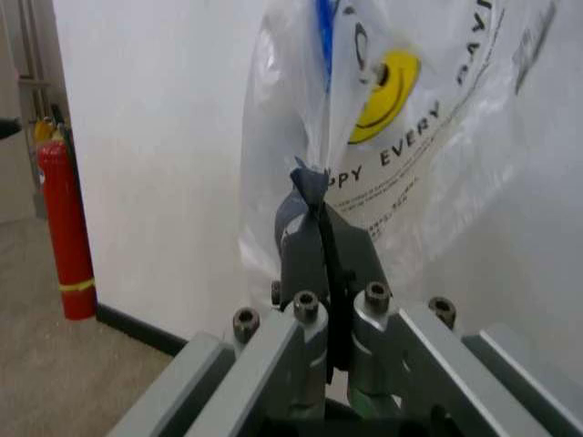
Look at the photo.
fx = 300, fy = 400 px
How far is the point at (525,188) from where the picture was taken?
409 millimetres
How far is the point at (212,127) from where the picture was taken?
617 millimetres
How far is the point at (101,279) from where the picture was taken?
900 millimetres
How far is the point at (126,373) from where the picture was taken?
756 millimetres
